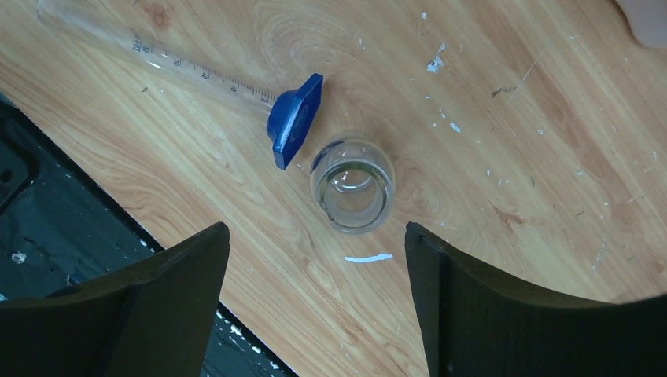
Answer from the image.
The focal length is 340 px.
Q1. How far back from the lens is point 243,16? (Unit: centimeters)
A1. 20.5 centimeters

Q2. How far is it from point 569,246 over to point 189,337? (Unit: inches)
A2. 9.7 inches

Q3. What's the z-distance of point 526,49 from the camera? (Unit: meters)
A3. 0.202 meters

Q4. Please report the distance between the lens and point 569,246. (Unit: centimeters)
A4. 23.3 centimeters

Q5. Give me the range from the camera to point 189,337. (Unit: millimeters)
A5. 106 millimeters

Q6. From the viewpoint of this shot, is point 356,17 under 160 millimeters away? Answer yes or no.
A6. no

